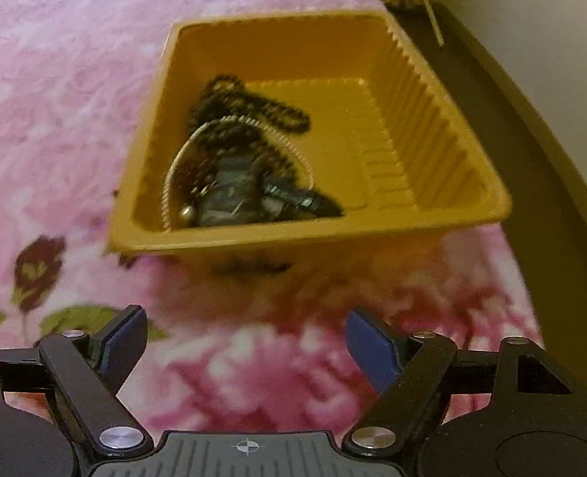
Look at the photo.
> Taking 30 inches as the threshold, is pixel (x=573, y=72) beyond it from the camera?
Yes
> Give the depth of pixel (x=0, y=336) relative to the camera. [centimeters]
21.1 centimeters, roughly.
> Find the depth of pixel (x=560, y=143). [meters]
That's 1.211 meters.
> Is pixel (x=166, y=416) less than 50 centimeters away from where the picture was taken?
Yes
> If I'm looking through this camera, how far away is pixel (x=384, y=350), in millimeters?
Depth: 104 millimeters.
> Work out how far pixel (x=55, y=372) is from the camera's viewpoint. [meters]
Around 0.072 meters.
